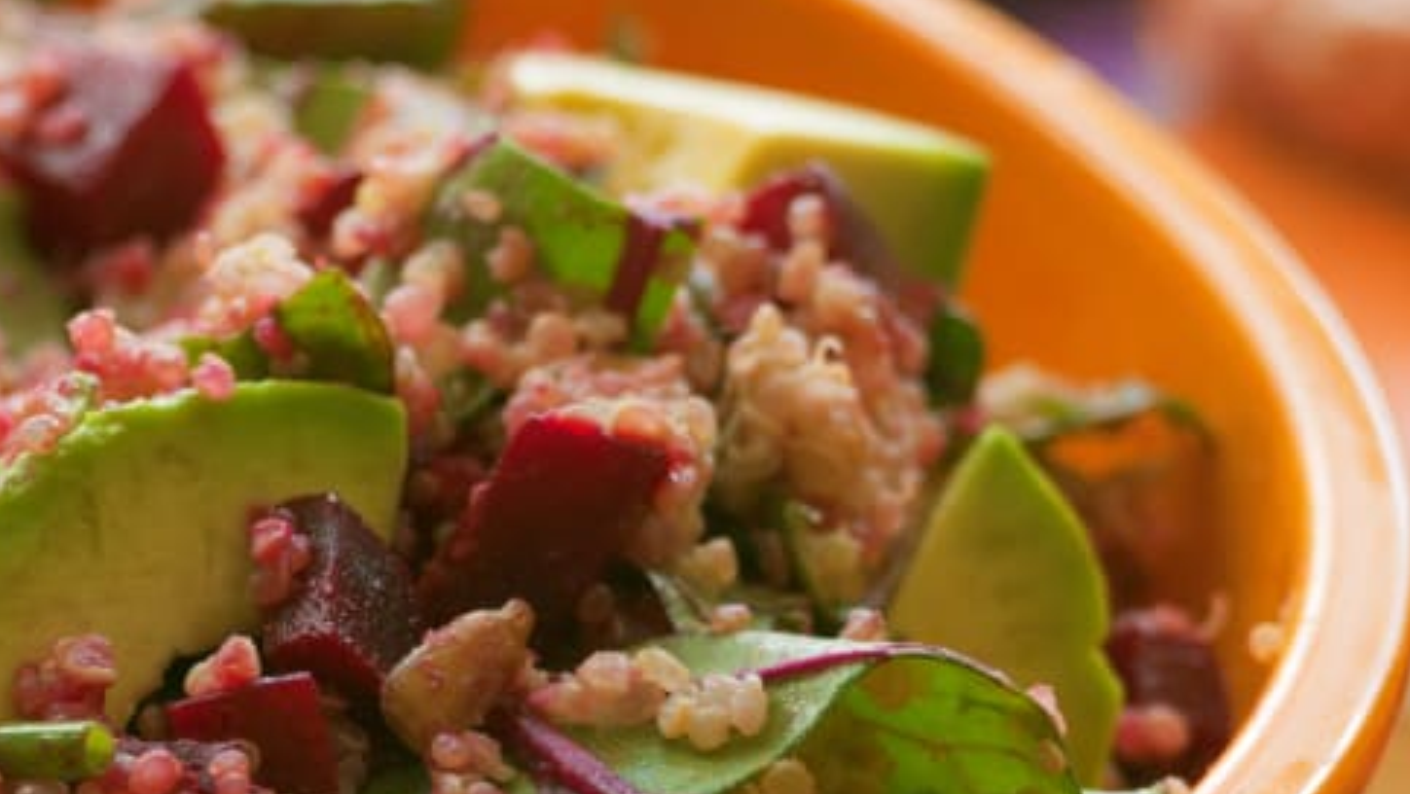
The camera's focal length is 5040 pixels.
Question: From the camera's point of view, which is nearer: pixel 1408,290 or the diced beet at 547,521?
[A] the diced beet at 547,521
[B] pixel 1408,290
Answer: [A] the diced beet at 547,521

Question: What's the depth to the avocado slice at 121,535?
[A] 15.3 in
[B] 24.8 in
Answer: [A] 15.3 in

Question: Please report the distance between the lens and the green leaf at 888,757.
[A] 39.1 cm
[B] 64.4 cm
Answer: [A] 39.1 cm

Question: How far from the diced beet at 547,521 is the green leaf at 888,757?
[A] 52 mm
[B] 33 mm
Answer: [B] 33 mm

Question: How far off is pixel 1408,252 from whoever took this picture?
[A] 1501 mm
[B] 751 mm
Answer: [B] 751 mm

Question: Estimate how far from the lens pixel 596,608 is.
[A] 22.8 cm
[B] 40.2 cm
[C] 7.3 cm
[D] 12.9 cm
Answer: [B] 40.2 cm

